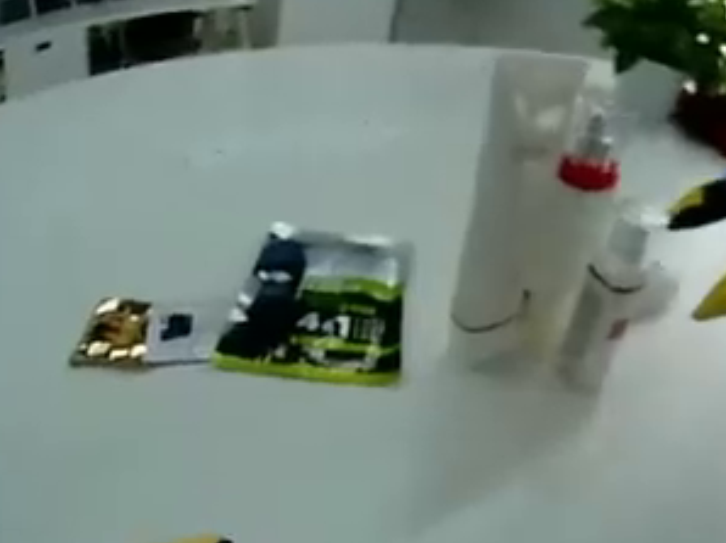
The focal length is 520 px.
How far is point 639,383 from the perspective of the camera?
0.299 metres

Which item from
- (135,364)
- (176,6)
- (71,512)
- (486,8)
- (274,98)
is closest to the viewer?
(71,512)

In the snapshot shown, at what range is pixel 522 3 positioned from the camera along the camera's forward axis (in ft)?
8.490

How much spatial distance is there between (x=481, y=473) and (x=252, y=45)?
2.979 meters

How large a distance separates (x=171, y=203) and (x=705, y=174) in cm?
75.6

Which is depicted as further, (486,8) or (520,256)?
(486,8)

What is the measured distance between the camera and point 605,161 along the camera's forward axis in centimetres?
25.9

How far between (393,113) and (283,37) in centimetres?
216.6

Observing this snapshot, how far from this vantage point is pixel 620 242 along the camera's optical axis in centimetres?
24.1

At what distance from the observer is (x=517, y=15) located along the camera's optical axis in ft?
8.681

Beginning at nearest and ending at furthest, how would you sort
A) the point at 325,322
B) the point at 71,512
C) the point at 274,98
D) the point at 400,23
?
the point at 71,512 < the point at 325,322 < the point at 274,98 < the point at 400,23

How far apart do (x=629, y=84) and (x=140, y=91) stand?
91.3 cm

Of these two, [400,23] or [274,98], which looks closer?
[274,98]

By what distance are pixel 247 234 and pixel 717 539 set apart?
1.301 ft

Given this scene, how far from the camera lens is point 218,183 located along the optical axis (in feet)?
1.636

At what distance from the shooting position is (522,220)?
0.253m

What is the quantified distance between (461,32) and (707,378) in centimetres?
314.8

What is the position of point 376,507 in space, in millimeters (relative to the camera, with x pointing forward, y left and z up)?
(227, -2, -111)

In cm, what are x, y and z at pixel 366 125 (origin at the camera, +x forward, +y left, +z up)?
(66.1, 0.1, 19.1)

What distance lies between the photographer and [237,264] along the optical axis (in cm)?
38.8

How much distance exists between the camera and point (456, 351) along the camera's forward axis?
311 millimetres

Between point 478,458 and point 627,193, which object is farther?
point 627,193

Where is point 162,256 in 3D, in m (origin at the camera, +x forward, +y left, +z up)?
(0.392, 0.163, 0.014)
